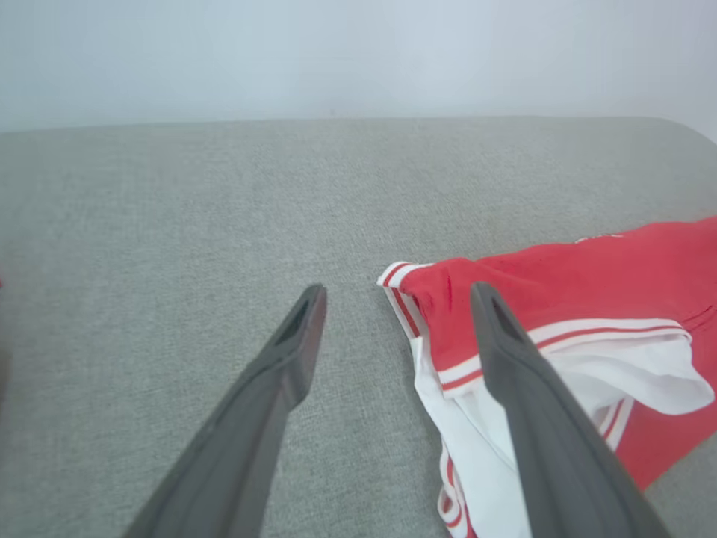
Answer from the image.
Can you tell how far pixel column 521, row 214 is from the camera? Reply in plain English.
30.1 centimetres.
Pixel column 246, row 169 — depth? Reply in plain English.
Around 30.8 centimetres.
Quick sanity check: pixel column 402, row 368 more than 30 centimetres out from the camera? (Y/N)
N.
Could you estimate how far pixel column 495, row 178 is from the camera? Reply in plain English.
33.4 centimetres from the camera.
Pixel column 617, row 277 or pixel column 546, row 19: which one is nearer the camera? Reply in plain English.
Pixel column 617, row 277 is the nearer one.
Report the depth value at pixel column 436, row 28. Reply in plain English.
Roughly 48.1 centimetres from the viewpoint.
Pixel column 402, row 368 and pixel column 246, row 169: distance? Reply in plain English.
20.9 centimetres
